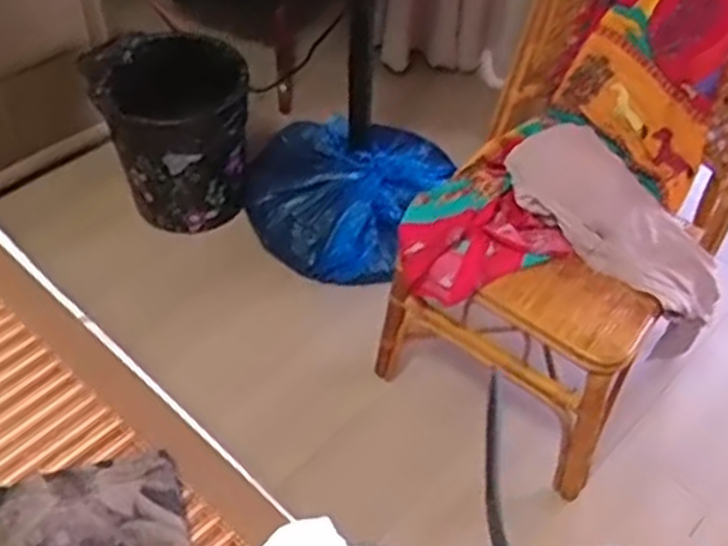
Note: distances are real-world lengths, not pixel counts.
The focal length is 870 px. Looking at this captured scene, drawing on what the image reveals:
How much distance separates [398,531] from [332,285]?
45.2 cm

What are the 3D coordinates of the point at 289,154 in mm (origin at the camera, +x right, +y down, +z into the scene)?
(-129, -208, 1560)

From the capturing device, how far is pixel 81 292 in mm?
1562

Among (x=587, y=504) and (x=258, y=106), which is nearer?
(x=587, y=504)

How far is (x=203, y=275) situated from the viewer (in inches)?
59.97

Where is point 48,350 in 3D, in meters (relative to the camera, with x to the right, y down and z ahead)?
(-0.260, 0.065, 0.741)

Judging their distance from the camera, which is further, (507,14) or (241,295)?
(507,14)

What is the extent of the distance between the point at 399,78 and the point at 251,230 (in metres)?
0.56

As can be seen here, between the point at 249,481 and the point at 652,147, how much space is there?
2.469ft

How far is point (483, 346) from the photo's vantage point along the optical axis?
115.9 cm

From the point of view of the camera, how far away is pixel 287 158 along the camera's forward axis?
1.57 metres

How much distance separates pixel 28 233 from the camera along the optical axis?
4.986 ft

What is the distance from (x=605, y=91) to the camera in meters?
1.19

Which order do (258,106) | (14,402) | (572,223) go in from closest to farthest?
(14,402) < (572,223) < (258,106)

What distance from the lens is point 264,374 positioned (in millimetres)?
1521

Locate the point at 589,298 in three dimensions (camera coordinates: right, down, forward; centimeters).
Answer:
(27.8, 3.1, 105.7)

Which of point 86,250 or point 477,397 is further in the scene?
point 86,250

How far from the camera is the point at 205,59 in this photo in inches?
56.20

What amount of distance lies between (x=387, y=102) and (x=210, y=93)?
571 millimetres

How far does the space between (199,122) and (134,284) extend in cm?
32.5

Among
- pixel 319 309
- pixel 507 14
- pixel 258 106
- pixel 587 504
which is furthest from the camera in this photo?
pixel 507 14

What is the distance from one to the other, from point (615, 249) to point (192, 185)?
72.1 cm

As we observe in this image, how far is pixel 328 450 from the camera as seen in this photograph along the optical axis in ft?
4.96
